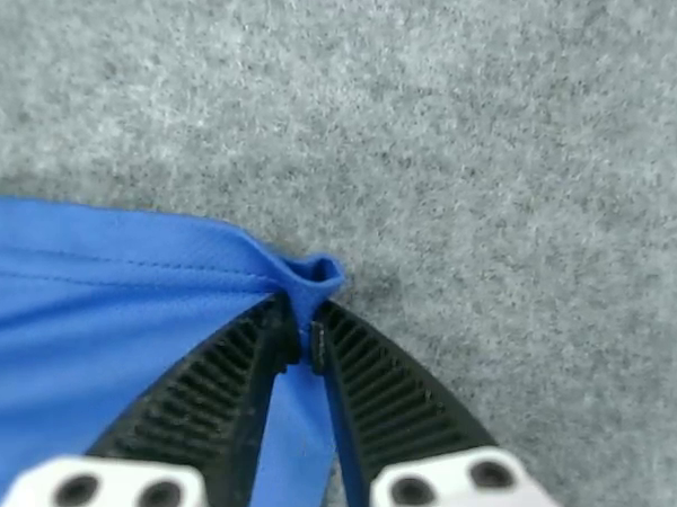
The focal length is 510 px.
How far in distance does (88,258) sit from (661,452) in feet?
0.570

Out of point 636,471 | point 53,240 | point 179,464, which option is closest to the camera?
point 179,464

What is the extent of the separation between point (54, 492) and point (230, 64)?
0.105 m

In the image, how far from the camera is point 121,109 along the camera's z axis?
0.433ft

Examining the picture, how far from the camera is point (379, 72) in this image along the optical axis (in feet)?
0.455

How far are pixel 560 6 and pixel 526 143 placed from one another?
39 mm

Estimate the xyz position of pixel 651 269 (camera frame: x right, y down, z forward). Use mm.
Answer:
(93, 5, 153)

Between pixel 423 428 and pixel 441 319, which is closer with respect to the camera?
pixel 423 428

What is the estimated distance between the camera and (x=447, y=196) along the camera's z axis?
0.144 m

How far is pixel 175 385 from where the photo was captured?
0.094m

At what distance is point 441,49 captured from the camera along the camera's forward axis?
0.140m

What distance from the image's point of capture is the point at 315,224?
141mm

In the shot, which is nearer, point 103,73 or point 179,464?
point 179,464

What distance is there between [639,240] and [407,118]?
0.078m

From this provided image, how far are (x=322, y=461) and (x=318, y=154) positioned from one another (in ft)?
0.272

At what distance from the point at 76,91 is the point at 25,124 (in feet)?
0.050

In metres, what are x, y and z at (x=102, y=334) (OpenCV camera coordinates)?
(-0.060, 0.020, 0.130)

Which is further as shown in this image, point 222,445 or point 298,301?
point 298,301

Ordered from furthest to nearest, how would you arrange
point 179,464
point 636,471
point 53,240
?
point 636,471
point 53,240
point 179,464

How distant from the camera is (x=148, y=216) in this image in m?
0.130

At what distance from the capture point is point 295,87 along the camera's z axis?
13.7cm

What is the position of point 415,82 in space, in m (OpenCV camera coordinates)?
(0.021, -0.047, 0.140)

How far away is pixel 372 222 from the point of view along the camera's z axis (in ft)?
0.467
